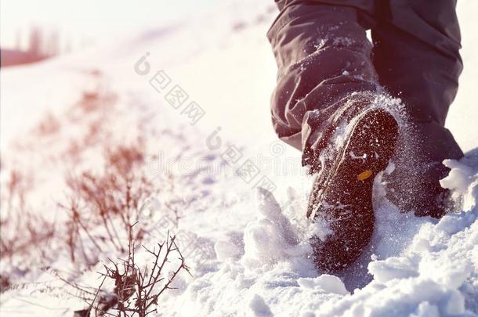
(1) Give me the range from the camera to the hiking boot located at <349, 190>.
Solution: 112.1 cm
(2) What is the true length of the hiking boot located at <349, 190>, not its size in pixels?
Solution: 28.0 cm
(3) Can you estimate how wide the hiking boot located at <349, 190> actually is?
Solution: 9.5 cm
